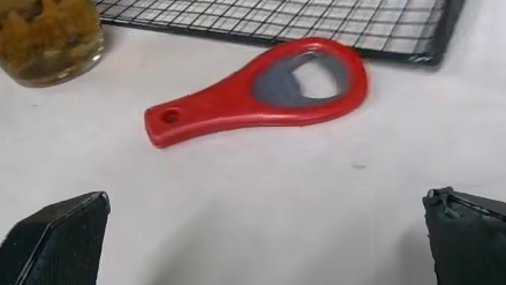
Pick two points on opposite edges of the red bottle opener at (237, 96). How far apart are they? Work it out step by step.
Real span ≈ 9.1 cm
Endpoints: (144, 117), (365, 68)
Span in the image = sqrt((365 - 144)^2 + (117 - 68)^2) = 226 px
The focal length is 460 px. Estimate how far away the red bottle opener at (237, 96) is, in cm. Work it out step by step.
Depth = focal length * real span / span in the image = 460 * 9.1 / 226 = 18.5 cm
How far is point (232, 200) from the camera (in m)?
0.159
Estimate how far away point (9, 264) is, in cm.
6.8
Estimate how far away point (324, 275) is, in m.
0.133
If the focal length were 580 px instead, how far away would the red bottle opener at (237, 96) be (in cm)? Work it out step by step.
Depth = focal length * real span / span in the image = 580 * 9.1 / 226 = 23.4 cm
